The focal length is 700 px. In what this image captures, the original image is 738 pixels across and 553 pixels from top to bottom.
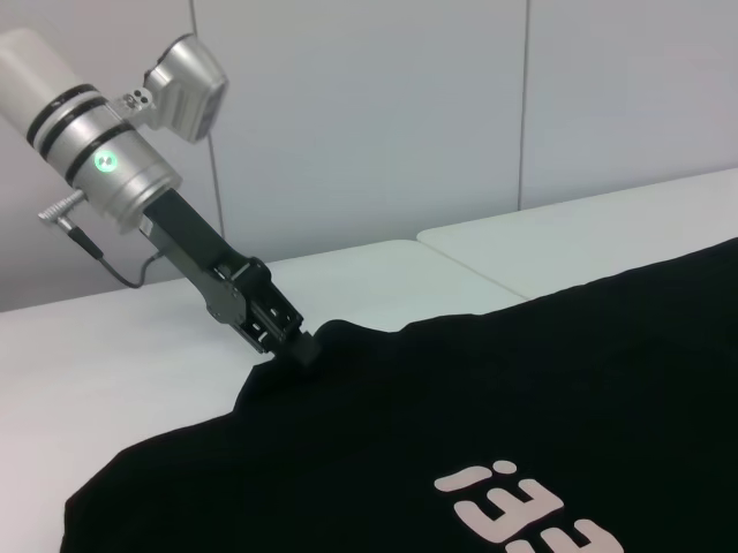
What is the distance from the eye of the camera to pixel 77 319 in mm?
649

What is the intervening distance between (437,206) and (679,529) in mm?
583

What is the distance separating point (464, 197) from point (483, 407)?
0.48m

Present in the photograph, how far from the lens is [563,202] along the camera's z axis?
0.96 metres

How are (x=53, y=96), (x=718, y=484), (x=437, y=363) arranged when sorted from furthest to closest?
(x=437, y=363)
(x=53, y=96)
(x=718, y=484)

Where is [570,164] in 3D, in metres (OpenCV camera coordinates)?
(0.262, -0.154, 0.948)

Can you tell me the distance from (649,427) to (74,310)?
513 mm

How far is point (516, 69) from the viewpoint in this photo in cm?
86.7

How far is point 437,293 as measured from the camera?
66.8 cm

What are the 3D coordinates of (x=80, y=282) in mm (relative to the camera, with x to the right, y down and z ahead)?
(-318, 5, 757)

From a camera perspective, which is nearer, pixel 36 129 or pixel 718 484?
pixel 718 484

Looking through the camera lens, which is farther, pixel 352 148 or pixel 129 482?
pixel 352 148

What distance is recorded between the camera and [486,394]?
19.07 inches

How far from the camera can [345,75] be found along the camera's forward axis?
789 millimetres

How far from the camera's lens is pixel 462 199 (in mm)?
902

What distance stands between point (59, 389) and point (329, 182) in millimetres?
401

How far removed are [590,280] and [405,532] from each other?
0.40 metres

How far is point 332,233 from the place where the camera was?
0.85 m

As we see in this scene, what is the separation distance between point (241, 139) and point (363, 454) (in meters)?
0.46

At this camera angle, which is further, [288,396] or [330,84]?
[330,84]

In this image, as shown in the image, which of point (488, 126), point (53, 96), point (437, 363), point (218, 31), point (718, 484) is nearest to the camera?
point (718, 484)

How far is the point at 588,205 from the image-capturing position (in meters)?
0.93

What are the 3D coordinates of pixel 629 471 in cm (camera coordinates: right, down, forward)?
(14.4, 11.1, 40.2)
